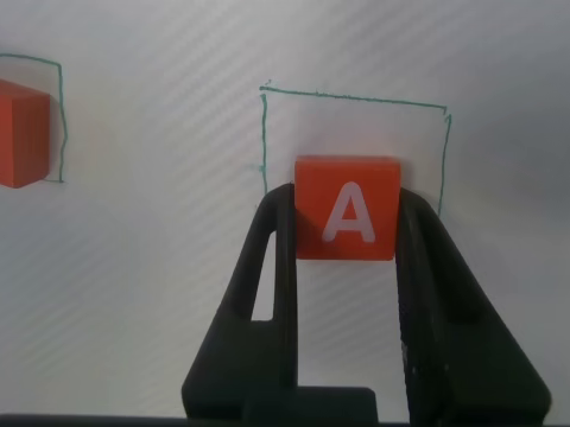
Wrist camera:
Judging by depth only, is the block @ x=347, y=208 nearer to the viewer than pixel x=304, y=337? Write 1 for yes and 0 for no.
1
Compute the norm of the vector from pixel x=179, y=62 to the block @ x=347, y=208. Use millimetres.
67 millimetres
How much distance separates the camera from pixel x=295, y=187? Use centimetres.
11.2 centimetres
